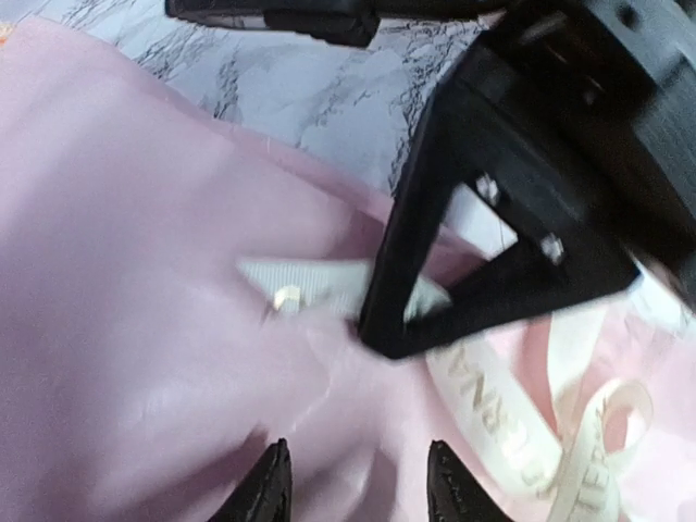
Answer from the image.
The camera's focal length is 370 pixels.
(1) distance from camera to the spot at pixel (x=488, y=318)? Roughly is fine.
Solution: Around 94 mm
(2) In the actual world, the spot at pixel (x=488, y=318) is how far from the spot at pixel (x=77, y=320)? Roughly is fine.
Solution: Around 126 mm
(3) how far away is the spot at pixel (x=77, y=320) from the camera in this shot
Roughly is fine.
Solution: Around 94 mm
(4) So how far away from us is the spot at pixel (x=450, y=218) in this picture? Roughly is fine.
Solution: Around 155 mm
